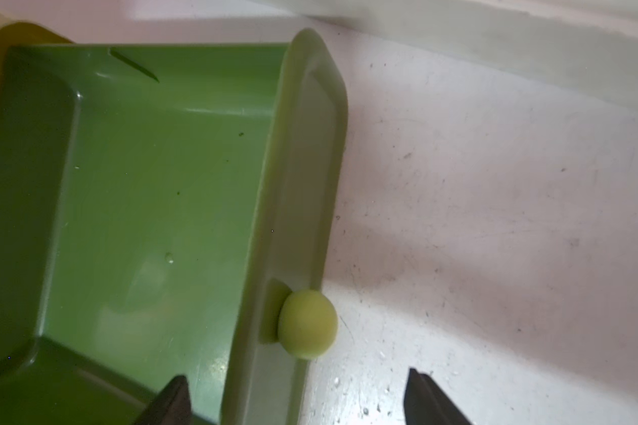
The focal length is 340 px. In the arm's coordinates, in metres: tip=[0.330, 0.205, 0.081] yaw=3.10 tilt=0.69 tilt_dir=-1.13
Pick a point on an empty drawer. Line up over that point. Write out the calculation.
Empty drawer: at (149, 191)
Spot straight below the gripper: (360, 335)
Error right in the image ≈ -0.122 m
Error up in the image ≈ 0.069 m
Image right, in the arm's axes = (cos(yaw), sin(yaw)) = (cos(3.10), sin(3.10)) = (-0.999, 0.042)
Image up, in the arm's axes = (-sin(yaw), cos(yaw)) = (-0.042, -0.999)
Move = error right × image right + error up × image up = -0.122 × (-0.999, 0.042) + 0.069 × (-0.042, -0.999) = (0.119, -0.074) m
New position = tip + move = (0.330, 0.205) + (0.119, -0.074) = (0.449, 0.131) m
Length of the move = √(0.119² + (-0.074)²) = 0.140 m
Lined up already (within 0.02 m)? 0.140 ≥ 0.02, so no
